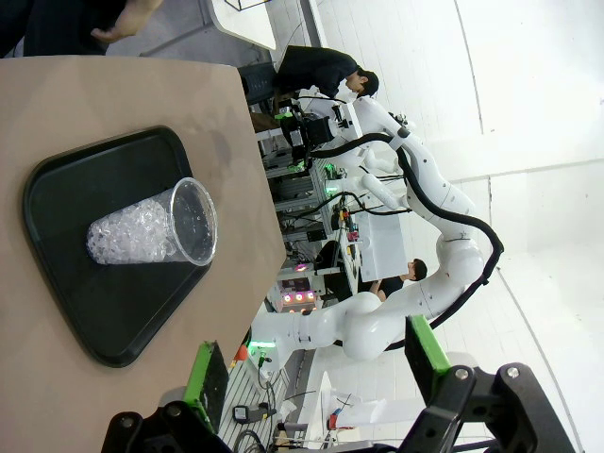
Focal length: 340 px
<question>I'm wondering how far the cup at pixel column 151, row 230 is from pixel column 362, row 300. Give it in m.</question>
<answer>0.733 metres</answer>
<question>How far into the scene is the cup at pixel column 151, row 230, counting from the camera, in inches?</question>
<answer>12.4 inches</answer>
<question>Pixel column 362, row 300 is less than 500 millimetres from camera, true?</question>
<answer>no</answer>
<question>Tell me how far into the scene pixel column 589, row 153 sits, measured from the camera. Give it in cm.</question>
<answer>299.3 centimetres</answer>
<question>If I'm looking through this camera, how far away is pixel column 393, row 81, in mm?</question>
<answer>3435 millimetres</answer>
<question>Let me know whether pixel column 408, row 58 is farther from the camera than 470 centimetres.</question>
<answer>no</answer>
